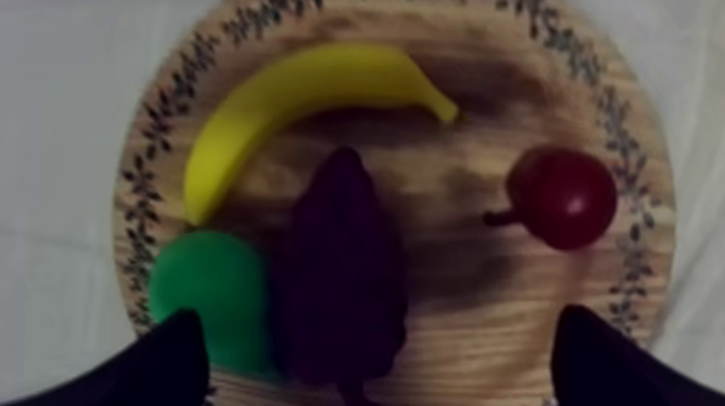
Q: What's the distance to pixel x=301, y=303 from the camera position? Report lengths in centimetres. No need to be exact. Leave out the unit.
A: 24
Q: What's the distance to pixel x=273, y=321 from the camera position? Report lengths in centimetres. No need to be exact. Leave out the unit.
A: 25
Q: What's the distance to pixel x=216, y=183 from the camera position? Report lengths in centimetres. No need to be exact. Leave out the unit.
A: 27
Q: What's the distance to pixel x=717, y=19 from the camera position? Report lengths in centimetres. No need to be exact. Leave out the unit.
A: 26
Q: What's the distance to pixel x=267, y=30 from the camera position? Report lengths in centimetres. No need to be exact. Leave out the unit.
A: 28
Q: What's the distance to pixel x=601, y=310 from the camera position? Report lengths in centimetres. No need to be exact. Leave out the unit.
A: 26
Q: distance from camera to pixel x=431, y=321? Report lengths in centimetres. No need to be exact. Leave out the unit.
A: 28
